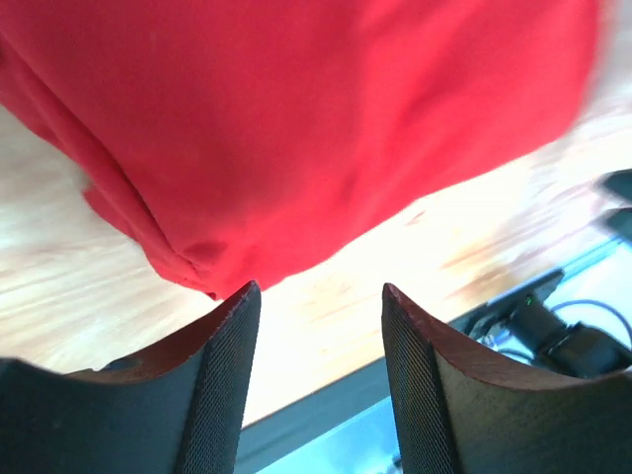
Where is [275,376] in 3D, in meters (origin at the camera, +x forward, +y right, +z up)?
(0.330, -0.041, -0.117)

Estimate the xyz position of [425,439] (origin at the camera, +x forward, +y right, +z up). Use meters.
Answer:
(0.087, 0.023, -0.046)

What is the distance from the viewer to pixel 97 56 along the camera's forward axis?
12.4cm

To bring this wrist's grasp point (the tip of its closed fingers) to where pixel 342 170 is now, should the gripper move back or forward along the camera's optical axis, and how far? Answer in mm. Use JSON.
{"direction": "forward", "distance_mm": 59}

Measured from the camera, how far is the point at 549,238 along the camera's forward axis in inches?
18.77

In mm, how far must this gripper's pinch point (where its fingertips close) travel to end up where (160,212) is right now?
80

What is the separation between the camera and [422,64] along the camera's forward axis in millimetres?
198

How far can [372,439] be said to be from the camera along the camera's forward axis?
2.030 ft

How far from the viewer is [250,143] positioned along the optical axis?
6.76 inches

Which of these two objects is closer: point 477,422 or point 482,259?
point 477,422

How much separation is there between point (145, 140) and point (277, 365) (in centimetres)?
22.7

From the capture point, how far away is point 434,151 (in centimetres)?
23.8

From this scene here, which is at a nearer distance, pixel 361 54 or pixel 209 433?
pixel 209 433

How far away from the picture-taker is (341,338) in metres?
0.349

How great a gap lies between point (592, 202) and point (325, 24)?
467 mm

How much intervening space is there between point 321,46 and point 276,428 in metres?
0.363

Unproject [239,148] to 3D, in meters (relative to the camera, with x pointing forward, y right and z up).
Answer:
(0.171, -0.037, 0.040)

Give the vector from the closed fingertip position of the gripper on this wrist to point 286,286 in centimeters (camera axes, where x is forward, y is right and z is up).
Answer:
(11.1, -2.3, -1.1)

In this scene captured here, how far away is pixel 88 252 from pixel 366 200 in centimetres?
14.8

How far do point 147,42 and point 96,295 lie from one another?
12.1 cm

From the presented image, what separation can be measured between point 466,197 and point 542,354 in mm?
306

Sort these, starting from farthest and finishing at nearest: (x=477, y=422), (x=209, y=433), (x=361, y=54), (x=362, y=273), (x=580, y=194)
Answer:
1. (x=580, y=194)
2. (x=362, y=273)
3. (x=361, y=54)
4. (x=209, y=433)
5. (x=477, y=422)

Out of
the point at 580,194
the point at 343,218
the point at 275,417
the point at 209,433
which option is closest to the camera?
the point at 209,433

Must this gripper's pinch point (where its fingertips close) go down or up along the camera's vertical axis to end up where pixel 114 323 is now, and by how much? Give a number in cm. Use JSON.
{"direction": "down", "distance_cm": 2.4}

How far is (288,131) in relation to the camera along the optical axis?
7.00 inches

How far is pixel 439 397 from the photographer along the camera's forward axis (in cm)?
7.7

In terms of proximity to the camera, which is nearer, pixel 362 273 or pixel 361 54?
pixel 361 54
